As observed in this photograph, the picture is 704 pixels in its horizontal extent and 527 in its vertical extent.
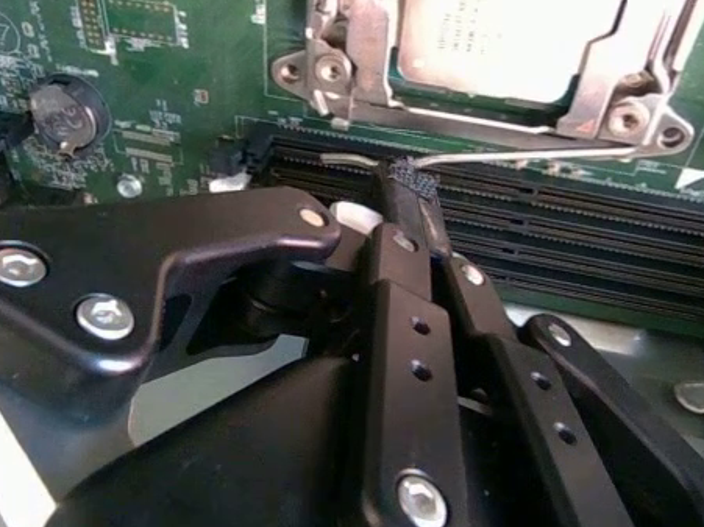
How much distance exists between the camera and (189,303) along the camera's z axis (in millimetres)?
98

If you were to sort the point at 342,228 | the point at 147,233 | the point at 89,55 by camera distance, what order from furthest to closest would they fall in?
1. the point at 89,55
2. the point at 342,228
3. the point at 147,233

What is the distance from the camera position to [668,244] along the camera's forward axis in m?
0.162

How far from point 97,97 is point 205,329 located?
98 millimetres

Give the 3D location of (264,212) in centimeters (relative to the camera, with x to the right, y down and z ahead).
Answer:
(-1.5, -0.9, 10.8)

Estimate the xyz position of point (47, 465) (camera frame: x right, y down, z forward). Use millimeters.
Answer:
(-32, 21, 65)

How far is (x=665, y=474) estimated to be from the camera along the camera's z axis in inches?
3.72

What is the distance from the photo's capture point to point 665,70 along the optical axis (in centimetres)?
13.1

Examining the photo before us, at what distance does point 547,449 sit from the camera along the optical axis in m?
0.080

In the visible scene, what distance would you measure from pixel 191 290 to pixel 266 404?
26 mm

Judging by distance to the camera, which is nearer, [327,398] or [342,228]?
[327,398]

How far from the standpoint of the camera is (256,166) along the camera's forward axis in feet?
0.534

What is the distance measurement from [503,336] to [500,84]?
0.193 ft

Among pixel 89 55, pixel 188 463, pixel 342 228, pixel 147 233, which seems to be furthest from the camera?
pixel 89 55

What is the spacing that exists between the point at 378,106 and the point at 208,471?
109 millimetres

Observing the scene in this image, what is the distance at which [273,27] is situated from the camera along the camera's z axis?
149 mm

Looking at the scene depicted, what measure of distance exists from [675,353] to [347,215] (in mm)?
117

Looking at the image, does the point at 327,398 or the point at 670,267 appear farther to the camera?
the point at 670,267

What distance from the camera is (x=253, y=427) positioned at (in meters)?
0.073

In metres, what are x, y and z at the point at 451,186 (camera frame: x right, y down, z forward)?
(0.027, -0.021, 0.166)

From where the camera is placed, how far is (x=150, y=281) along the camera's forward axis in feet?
0.266

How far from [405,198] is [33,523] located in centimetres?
9.8
